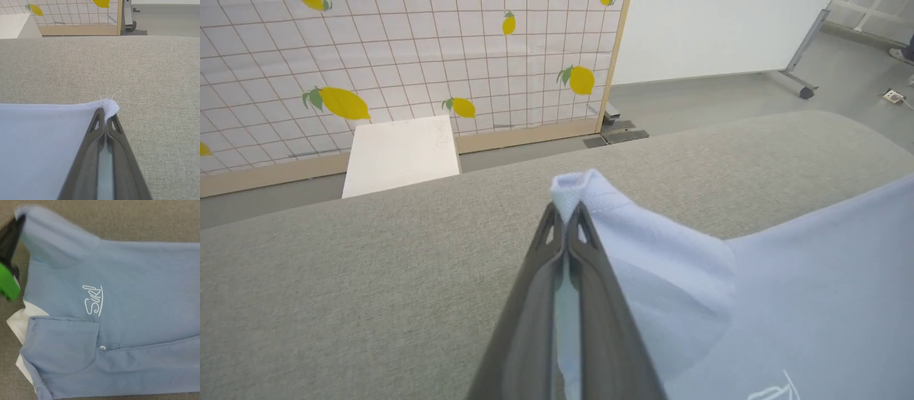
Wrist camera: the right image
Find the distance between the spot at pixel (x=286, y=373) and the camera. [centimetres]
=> That's 15.1 centimetres.
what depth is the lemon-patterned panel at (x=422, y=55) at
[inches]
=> Looks like 23.1 inches.
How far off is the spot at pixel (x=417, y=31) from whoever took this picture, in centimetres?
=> Roughly 55.2 centimetres from the viewpoint.
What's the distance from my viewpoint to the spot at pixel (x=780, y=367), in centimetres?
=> That's 16.5 centimetres.
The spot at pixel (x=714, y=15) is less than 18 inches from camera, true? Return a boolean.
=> False
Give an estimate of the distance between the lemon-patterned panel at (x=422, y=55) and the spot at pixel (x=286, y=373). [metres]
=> Just about 0.612 metres.
